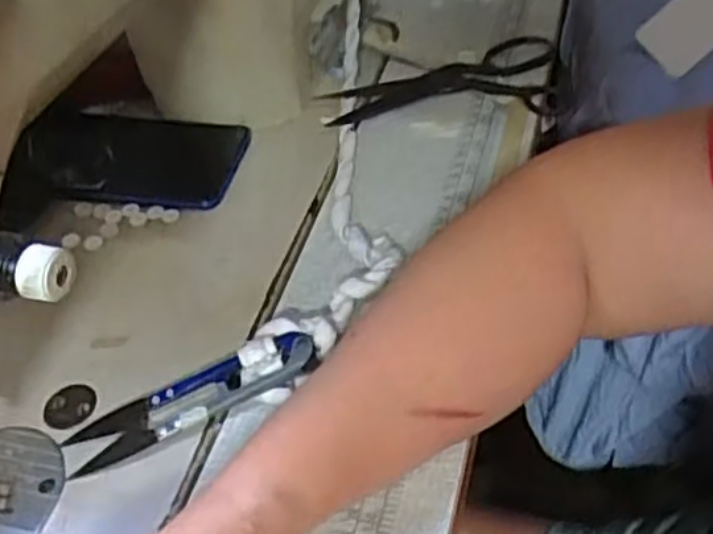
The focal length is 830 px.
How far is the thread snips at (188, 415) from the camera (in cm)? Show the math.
Endpoints: (67, 478), (317, 357)
Actual size ≈ 13.0 cm
Apparent size = √((317 - 67)² + (478 - 357)²) = 278 px
Depth = focal length · actual size / apparent size = 830 · 13.0 / 278 = 38.8 cm
